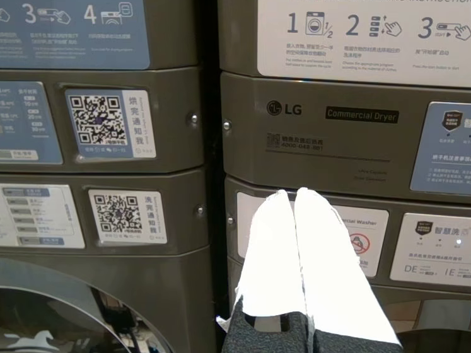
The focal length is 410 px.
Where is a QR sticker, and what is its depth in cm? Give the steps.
Pixel: (98, 118)
Edge pixels: (73, 120), (124, 120)
Apparent size = 124 - 73 = 51 px
Real size ≈ 6.4 cm
Depth = focal length · real size / apparent size = 410 · 6.4 / 51 = 51.5 cm
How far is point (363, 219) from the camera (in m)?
0.506
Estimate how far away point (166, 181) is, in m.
0.544
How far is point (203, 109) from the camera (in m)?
0.521
